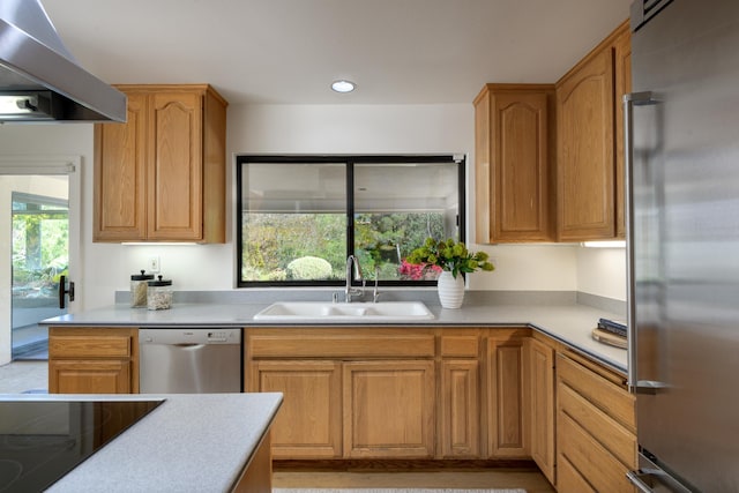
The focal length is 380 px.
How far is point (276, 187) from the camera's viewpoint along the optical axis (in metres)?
2.85

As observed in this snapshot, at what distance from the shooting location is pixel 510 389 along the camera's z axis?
6.97 feet

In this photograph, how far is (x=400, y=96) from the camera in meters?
2.58

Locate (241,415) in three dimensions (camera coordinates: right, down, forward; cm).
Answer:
(-30, 40, 90)

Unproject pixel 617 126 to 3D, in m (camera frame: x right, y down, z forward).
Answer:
(1.18, -0.57, 1.80)

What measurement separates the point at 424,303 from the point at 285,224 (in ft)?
3.87

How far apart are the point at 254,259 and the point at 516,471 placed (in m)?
2.18

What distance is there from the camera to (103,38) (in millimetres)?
1875

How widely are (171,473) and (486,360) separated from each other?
1806 mm

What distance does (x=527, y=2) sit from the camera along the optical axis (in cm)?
162

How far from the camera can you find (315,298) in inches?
107

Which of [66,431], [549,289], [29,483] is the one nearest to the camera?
[29,483]

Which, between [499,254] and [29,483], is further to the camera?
[499,254]

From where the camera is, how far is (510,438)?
6.95 ft

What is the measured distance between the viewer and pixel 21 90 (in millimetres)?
1031

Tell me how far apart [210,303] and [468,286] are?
1.85 metres

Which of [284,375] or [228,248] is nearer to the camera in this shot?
[284,375]

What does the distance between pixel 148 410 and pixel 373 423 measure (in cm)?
143

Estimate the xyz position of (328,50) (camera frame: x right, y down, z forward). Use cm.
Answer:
(-21, -103, 198)

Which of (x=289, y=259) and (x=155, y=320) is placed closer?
(x=155, y=320)

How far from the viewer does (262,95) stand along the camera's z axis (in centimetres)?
257

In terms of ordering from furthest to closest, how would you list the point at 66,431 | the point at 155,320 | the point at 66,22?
1. the point at 155,320
2. the point at 66,22
3. the point at 66,431

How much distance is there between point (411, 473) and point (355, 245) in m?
1.51
